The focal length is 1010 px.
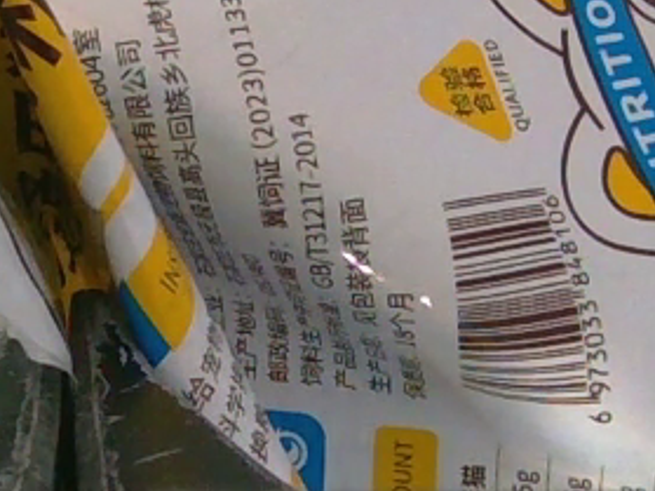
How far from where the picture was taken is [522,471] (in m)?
0.160

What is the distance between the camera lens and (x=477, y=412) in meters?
0.157

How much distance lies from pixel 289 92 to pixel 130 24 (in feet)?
0.076

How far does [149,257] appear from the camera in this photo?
12.0 centimetres

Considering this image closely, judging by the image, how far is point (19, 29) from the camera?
111mm

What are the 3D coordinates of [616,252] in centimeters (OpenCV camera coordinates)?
(3.8, 0.1, 15.2)

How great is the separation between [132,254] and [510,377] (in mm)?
61

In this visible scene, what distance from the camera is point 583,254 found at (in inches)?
5.90

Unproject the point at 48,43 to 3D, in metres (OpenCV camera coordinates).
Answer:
(-0.032, -0.023, 0.112)

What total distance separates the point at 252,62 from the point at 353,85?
14 mm

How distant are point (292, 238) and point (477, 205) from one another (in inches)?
0.98

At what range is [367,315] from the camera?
5.84 inches

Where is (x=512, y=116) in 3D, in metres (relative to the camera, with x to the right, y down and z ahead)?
(0.024, -0.018, 0.146)

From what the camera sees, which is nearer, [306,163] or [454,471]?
[306,163]

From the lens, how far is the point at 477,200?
0.145m

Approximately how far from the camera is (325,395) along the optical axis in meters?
0.155

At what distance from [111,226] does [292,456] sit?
56 millimetres

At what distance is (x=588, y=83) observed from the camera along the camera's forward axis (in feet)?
0.491
